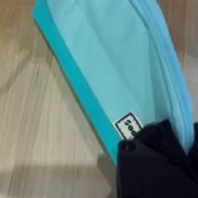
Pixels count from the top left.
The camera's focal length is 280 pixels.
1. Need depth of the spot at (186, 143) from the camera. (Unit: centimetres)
It's roughly 17.1 centimeters from the lens.
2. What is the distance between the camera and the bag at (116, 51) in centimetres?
About 20.8 centimeters.
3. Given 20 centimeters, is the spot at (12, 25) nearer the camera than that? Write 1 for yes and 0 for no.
0
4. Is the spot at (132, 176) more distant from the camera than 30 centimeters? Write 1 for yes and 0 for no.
0
